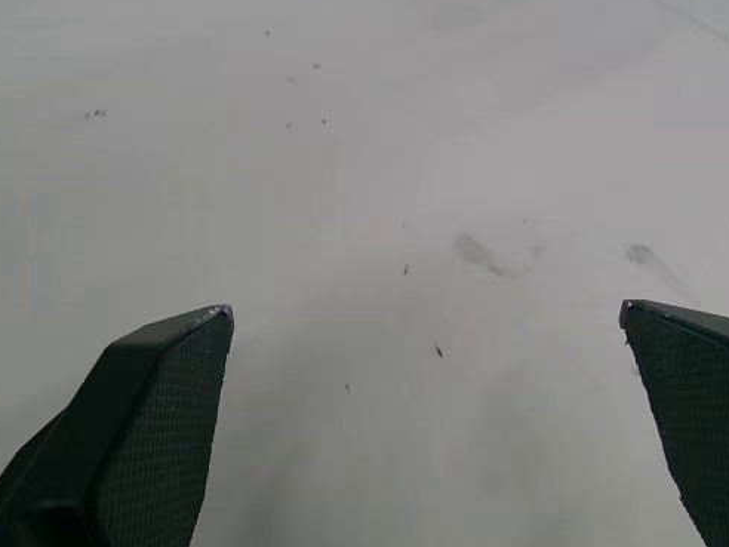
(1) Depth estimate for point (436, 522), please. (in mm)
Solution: 120 millimeters
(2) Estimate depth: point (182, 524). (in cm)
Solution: 7.8 centimeters
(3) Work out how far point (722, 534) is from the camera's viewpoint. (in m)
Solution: 0.075 meters
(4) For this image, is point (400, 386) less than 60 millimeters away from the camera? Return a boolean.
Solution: false
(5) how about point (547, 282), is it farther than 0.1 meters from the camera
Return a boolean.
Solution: true
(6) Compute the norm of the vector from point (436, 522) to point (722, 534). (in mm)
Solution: 58 millimeters
